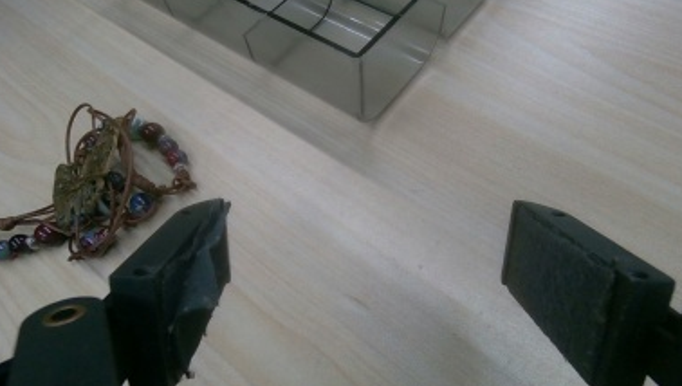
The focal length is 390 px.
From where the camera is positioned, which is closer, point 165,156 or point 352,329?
point 352,329

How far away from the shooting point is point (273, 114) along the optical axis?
0.579ft

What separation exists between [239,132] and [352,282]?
84mm

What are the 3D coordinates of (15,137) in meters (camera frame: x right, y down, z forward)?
(-0.156, -0.026, 0.182)

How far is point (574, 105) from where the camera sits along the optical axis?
16.8 cm

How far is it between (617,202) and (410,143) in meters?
0.08

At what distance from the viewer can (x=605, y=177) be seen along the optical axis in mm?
151

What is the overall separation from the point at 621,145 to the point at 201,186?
17.0 cm

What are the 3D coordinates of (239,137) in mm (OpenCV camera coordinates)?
(-45, -24, 172)

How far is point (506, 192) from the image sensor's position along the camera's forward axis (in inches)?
5.93

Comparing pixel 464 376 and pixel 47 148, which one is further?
pixel 47 148

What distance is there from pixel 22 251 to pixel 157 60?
0.357ft

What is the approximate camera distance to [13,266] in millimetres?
150

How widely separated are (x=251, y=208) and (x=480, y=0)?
15.5cm

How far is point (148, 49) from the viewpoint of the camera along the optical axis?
0.670 feet

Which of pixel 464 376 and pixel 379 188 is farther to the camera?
pixel 379 188

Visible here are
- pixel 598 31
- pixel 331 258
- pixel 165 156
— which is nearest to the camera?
pixel 331 258

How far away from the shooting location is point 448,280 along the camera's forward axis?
0.447 ft

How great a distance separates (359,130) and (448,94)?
0.142 ft

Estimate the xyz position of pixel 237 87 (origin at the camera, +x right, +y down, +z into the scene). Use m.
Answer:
(-0.050, -0.050, 0.186)

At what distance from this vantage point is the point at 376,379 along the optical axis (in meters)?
0.12

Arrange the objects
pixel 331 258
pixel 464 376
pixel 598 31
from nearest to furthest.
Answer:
pixel 464 376 < pixel 331 258 < pixel 598 31

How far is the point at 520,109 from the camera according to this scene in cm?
16.9
